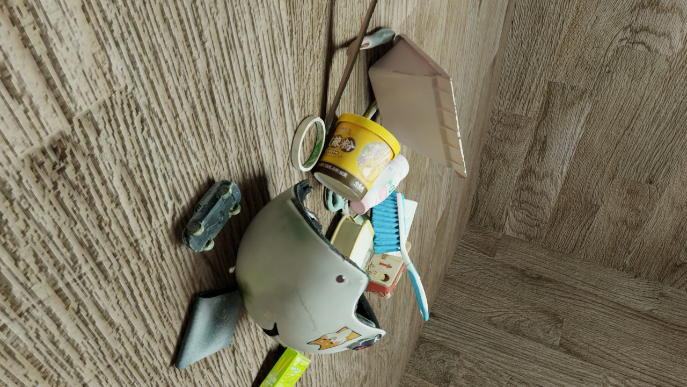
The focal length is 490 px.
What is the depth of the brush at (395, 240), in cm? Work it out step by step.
Edges: (395, 190), (424, 320)
Actual size parallel to the image plane ≈ 29.3 cm
Size in the image = √((424 − 395)² + (320 − 190)²) = 133 px
Depth = focal length × actual size ÷ size in the image = 490 × 29.3 ÷ 133 = 107.9 cm
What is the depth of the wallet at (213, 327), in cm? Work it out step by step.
Edges: (236, 287), (176, 367)
Actual size parallel to the image plane ≈ 13.5 cm
Size in the image = √((236 − 176)² + (367 − 287)²) = 100 px
Depth = focal length × actual size ÷ size in the image = 490 × 13.5 ÷ 100 = 66.2 cm
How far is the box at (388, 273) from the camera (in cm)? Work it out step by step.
Edges: (386, 254), (386, 298)
Actual size parallel to the image plane ≈ 12.4 cm
Size in the image = 298 − 254 = 44 px
Depth = focal length × actual size ÷ size in the image = 490 × 12.4 ÷ 44 = 138.1 cm
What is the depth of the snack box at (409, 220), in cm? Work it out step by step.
Edges: (411, 199), (393, 255)
Actual size parallel to the image plane ≈ 15.8 cm
Size in the image = √((411 − 393)² + (255 − 199)²) = 59 px
Depth = focal length × actual size ÷ size in the image = 490 × 15.8 ÷ 59 = 131.2 cm
